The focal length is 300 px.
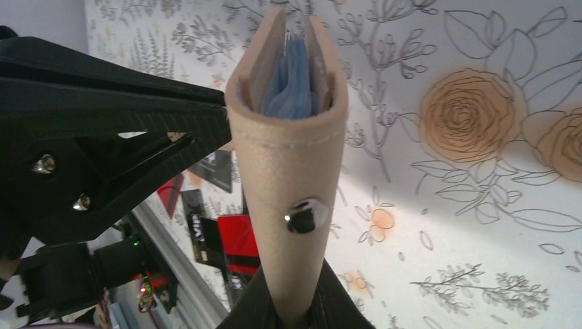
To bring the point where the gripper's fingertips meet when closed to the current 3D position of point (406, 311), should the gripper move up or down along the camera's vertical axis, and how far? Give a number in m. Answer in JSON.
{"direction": "down", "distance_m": 0.045}

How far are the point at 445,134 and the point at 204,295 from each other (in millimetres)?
332

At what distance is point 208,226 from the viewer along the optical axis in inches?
12.01

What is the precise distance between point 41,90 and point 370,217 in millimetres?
153

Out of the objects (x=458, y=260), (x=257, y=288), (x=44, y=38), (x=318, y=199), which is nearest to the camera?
(x=318, y=199)

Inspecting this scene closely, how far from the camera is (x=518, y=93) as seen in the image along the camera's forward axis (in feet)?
0.361

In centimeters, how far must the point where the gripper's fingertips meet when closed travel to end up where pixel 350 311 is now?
3.8

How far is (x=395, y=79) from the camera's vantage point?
0.142m

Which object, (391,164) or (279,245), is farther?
(391,164)

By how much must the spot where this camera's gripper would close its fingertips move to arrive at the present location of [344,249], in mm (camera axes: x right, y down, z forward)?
(31, 18, 88)

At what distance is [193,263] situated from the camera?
35.3 cm

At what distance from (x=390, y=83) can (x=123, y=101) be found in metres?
0.116

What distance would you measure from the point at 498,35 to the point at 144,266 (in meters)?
0.483

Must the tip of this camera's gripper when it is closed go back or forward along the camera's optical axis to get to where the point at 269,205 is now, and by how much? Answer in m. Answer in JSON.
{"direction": "back", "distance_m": 0.052}

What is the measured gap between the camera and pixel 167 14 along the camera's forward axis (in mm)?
292

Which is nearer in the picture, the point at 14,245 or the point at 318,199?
the point at 318,199

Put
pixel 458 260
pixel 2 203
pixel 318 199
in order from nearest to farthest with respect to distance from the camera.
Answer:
pixel 318 199, pixel 2 203, pixel 458 260

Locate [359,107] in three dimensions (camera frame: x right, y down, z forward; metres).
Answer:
(0.036, -0.032, 0.158)

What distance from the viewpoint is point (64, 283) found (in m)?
0.356

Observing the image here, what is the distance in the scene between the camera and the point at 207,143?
117 millimetres

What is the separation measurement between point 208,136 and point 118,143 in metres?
0.055

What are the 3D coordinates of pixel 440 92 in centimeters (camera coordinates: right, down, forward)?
(6.5, -3.3, 12.9)

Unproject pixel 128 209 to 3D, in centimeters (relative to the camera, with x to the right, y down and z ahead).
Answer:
(-6.8, 1.8, 12.1)

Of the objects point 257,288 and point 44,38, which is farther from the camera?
point 44,38

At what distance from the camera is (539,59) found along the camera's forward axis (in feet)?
0.342

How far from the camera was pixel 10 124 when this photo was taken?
0.274 feet

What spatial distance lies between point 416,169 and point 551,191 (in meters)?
0.050
